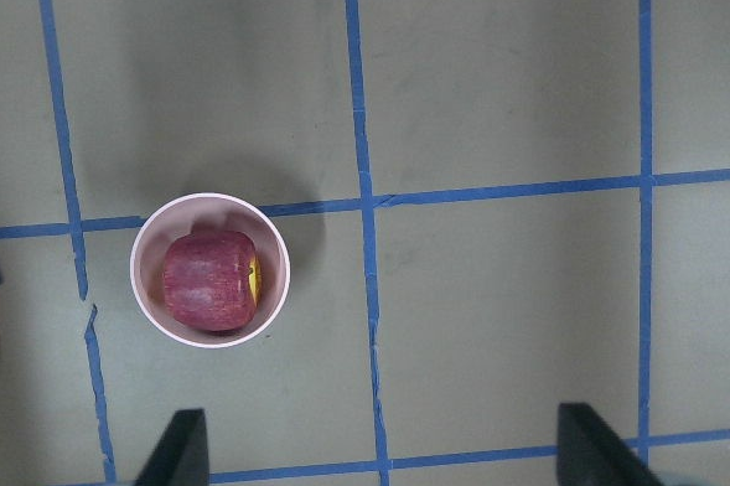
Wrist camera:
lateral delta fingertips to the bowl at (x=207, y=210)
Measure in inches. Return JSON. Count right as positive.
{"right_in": -4.6}
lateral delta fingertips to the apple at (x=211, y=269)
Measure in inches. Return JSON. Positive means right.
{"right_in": -4.1}
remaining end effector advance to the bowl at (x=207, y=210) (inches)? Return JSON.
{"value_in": 11.9}
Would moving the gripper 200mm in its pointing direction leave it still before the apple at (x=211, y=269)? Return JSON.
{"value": true}
